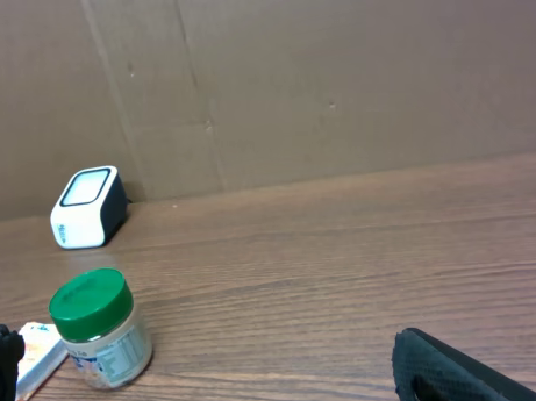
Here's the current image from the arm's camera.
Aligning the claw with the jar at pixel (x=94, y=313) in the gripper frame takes 93 mm left and 124 mm down.
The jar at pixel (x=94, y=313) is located 221 mm from the end effector's fingertips.
